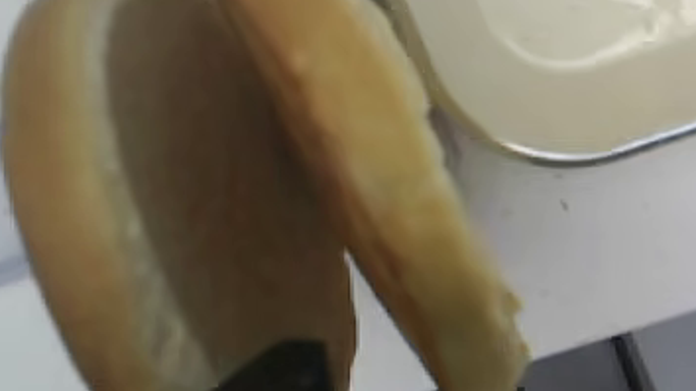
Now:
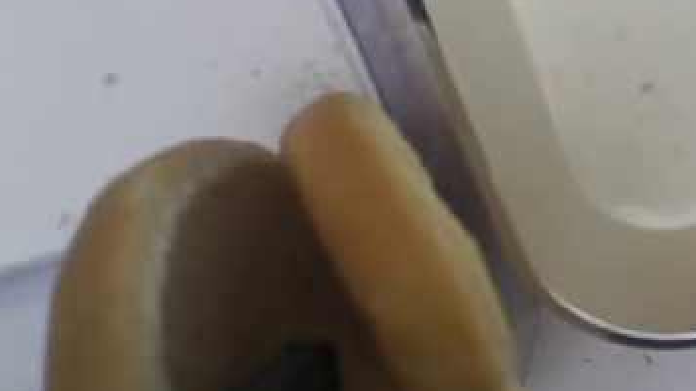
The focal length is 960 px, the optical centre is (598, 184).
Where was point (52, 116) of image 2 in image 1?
out of view
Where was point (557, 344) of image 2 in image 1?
[482, 197]
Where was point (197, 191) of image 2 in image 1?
out of view
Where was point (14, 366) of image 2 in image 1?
out of view
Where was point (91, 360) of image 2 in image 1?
[41, 108]
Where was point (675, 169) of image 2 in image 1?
[577, 12]
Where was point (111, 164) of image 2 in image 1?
hidden
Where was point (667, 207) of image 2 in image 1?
[572, 49]
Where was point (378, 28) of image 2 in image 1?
out of view
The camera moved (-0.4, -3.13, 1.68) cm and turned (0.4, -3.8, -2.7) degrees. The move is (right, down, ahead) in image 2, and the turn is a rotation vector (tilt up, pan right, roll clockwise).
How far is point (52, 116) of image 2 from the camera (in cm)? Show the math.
Same point in image 1: out of view, so can't triangulate
Depth ≈ 18.2 cm
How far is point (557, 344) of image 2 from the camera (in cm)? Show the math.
Same point in image 1: (482, 197)
Lens distortion: small
Corrected for the turn = (482, 197) rotated by (-0.4, 3.8, 2.7) degrees = (546, 200)
Disparity in y = 200 - 344 = -144 px
Pixels from centre = 200 - 184 = 16 px
Depth = (focal length × move down - pixels from centre × move ahead) / disparity = (960 × (-3.13) - 16 × 1.68) / (-144) = (-3004.8 - 26.88) / (-144) = -3031.68 / (-144) = 21.1 cm
